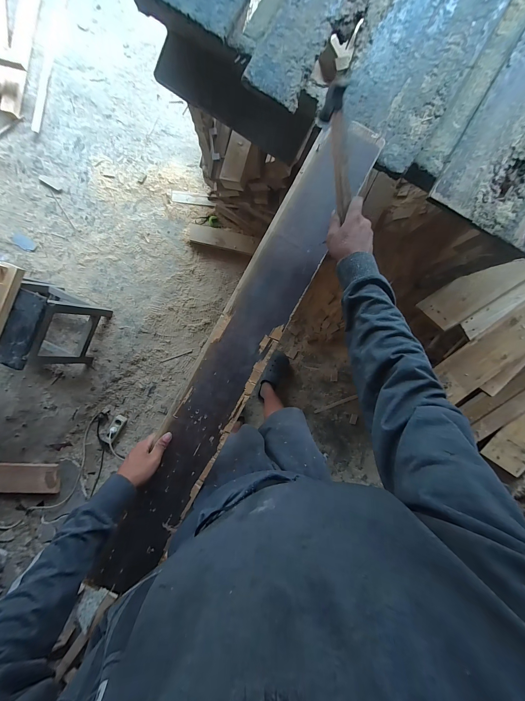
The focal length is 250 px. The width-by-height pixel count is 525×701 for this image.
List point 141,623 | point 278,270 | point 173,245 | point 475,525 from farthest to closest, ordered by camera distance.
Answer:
1. point 173,245
2. point 278,270
3. point 141,623
4. point 475,525

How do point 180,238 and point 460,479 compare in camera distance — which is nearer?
point 460,479

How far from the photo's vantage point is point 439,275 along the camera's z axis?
0.996 meters

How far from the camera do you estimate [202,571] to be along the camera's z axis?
25.2cm

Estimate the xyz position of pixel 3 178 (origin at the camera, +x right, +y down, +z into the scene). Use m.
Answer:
(-1.481, -0.984, 1.418)

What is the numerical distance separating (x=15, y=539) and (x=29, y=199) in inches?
80.99

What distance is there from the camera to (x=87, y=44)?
4.724 ft

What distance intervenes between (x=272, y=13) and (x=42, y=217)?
1527mm

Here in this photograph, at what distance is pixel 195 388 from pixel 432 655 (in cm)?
47.4

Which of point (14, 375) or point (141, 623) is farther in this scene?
point (14, 375)

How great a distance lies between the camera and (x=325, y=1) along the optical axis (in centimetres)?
57.7

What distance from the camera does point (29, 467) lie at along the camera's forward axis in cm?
146.4

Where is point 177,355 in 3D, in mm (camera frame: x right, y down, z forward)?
(-502, 30, 1463)

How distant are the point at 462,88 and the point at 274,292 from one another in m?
0.695

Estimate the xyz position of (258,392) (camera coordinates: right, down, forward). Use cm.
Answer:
(-2.2, 24.2, 143.0)

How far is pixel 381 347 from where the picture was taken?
0.361 metres

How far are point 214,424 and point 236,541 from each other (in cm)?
27.3

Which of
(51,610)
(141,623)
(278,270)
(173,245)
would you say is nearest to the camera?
(141,623)

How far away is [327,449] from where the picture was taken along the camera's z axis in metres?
1.505

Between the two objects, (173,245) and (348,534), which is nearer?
(348,534)

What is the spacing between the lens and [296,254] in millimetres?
544

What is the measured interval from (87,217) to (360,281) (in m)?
1.657

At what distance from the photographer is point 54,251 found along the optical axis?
142.2 centimetres
